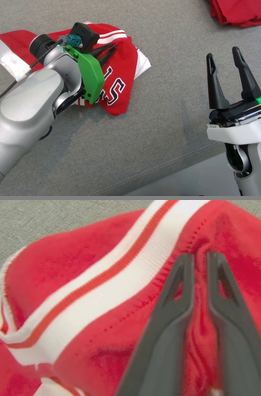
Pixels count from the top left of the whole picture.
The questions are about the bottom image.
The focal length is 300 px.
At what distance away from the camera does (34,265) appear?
11.9 centimetres

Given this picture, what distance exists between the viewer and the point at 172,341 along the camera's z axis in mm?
74

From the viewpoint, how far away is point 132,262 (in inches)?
4.32

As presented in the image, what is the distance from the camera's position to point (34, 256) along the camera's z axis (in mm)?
121

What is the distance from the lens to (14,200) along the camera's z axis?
250mm

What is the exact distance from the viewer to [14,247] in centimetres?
22.5

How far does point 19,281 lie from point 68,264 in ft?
0.064

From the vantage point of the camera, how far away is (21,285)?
0.120 m

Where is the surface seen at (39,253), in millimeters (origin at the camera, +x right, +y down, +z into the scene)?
(-34, -18, 121)

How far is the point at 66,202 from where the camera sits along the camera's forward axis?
23.9 centimetres

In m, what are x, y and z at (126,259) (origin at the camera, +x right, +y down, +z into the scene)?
(-0.001, -0.014, 0.108)
